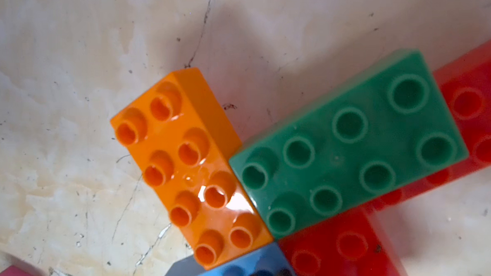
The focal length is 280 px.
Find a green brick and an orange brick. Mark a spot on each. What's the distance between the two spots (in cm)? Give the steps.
Green brick: pixel (374, 136), depth ≈ 7.9 cm
Orange brick: pixel (176, 132), depth ≈ 9.4 cm
Difference across the image ≈ 6.1 cm
Depth difference = 9.4 - 7.9 = 1.5 cm
Straight-line distance = sqrt(difference across the image^2 + depth difference^2) = sqrt(6.1^2 + 1.5^2) = 6.3 cm
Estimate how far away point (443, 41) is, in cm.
10.4
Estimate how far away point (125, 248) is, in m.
0.167
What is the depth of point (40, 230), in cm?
17.9
